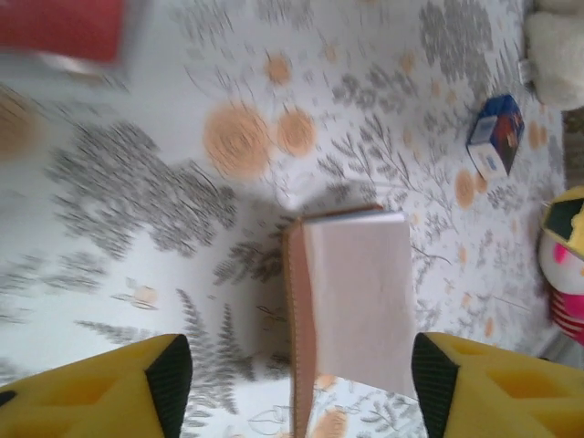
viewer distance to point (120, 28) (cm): 13
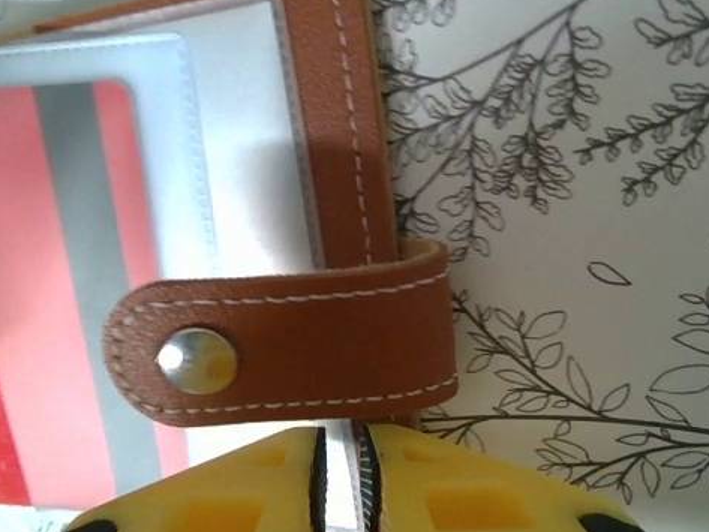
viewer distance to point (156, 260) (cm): 10
